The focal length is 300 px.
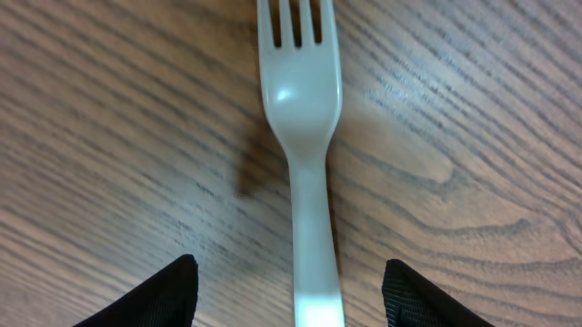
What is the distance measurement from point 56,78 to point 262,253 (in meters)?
0.100

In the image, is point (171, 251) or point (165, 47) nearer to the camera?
point (165, 47)

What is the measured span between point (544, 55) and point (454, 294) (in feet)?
0.324

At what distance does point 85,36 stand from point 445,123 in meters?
0.124

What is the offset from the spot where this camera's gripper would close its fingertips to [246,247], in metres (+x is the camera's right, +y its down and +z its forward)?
(-0.018, 0.001, 0.030)

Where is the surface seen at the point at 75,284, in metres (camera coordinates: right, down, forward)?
(-0.103, 0.057, 0.138)

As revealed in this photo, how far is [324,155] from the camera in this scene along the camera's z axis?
10.3 cm

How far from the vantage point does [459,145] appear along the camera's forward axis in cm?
10.3

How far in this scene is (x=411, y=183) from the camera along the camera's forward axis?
11.0 cm

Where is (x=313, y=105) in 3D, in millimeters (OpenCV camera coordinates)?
(7, -19, 94)

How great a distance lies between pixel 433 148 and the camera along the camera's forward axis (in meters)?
0.104

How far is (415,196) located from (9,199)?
16.5 centimetres

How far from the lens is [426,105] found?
3.89 inches

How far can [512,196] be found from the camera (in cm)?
11.0

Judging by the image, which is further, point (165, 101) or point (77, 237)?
point (77, 237)

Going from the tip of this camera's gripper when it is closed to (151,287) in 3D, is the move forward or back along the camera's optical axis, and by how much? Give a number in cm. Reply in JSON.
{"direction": "back", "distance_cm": 2.5}

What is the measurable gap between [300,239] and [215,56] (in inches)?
2.92

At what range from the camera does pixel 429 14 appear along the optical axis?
8.9 centimetres

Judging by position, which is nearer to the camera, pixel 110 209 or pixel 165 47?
pixel 165 47

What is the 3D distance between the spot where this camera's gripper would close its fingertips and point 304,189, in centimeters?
2.9

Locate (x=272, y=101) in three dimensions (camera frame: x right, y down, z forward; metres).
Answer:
(-0.006, -0.020, 0.094)

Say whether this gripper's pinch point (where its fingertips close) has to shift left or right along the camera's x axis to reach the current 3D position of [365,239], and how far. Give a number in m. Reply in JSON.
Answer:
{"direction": "right", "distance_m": 0.031}

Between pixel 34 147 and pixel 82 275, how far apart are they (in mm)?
63

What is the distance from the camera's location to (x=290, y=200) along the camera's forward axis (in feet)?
0.377

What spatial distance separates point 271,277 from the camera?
130mm
